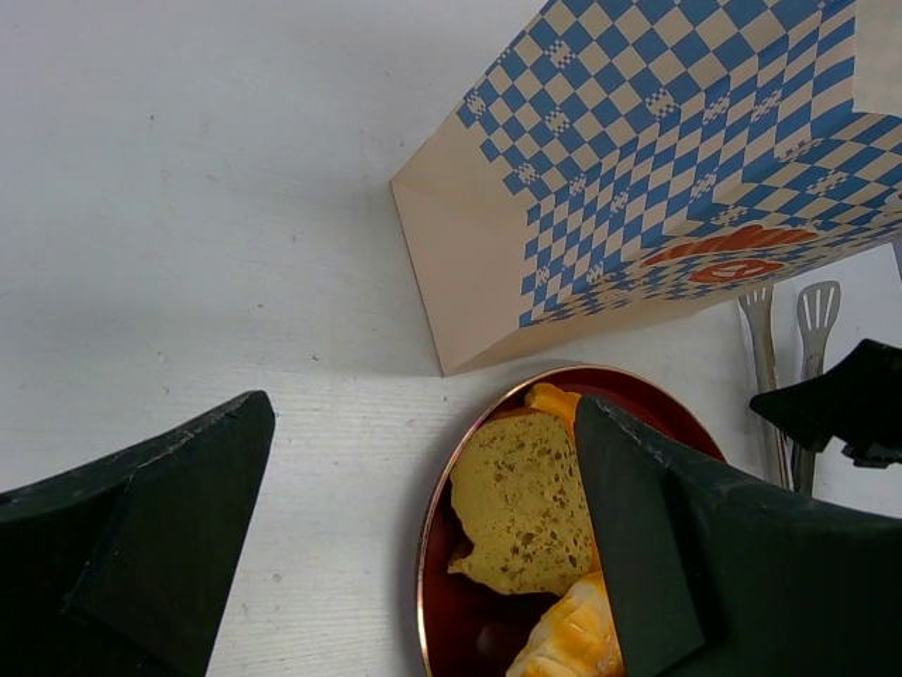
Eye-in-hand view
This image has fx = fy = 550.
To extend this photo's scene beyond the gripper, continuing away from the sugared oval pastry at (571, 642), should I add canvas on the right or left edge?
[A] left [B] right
[A]
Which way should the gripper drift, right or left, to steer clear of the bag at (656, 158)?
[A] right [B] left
[B]
